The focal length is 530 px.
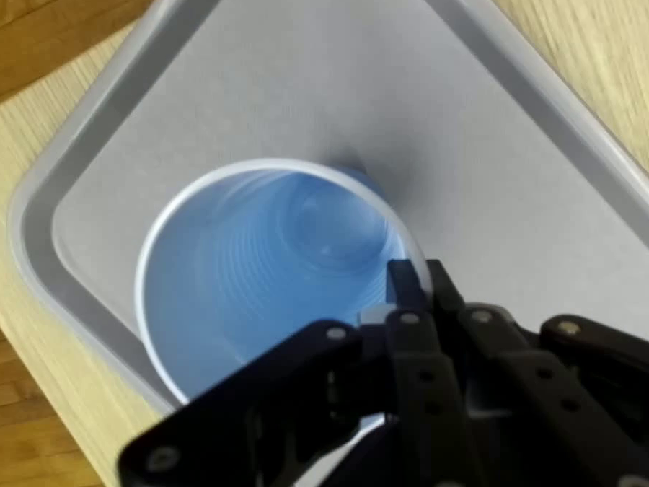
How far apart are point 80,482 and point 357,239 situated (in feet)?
4.977

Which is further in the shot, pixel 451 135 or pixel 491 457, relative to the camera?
pixel 451 135

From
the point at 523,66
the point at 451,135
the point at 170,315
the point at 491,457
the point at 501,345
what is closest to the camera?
the point at 491,457

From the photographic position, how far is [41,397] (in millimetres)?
1377

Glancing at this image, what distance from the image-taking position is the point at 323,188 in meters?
0.272

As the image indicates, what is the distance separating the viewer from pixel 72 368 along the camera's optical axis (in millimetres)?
370

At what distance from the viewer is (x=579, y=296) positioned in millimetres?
282

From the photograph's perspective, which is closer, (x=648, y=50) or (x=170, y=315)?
(x=170, y=315)

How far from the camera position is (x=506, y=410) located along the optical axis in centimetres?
10.0

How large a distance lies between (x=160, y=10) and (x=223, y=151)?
76 mm

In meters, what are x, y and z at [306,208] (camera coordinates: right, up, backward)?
(-0.009, 0.018, -0.270)

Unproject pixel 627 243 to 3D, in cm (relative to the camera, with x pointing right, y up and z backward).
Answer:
(15.4, 0.0, -26.9)

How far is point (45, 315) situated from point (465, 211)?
285mm

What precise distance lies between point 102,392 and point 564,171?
0.329 meters

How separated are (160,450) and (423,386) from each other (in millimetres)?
46

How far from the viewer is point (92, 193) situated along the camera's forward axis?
317 millimetres

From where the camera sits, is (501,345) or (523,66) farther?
(523,66)

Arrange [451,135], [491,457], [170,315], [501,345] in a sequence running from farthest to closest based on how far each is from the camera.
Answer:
[451,135] > [170,315] > [501,345] > [491,457]

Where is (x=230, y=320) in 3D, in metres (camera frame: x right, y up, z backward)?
(-0.038, -0.031, -0.214)

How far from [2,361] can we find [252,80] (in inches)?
55.32

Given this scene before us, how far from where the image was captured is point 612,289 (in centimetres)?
27.8

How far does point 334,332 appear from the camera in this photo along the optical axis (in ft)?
0.399

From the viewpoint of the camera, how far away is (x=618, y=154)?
0.795ft
